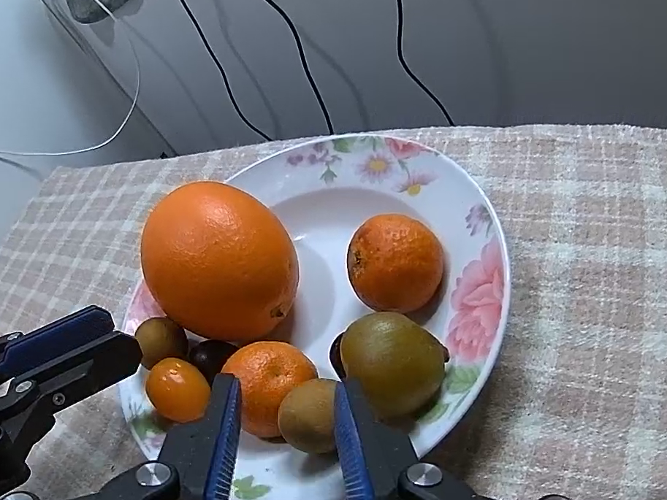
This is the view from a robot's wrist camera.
distance from camera to the orange at pixel (x=220, y=267)? (Unit: cm) Answer in a sentence. The orange at pixel (x=220, y=267) appears at a camera distance of 17.1 centimeters.
distance from camera to the floral white plate at pixel (x=322, y=188)? (Unit: cm) Answer in a sentence. The floral white plate at pixel (x=322, y=188) appears at a camera distance of 22.6 centimeters.
Confirm or deny: the orange at pixel (x=220, y=267) is wider than 4 centimeters. Write 1 for yes and 0 for no. 1
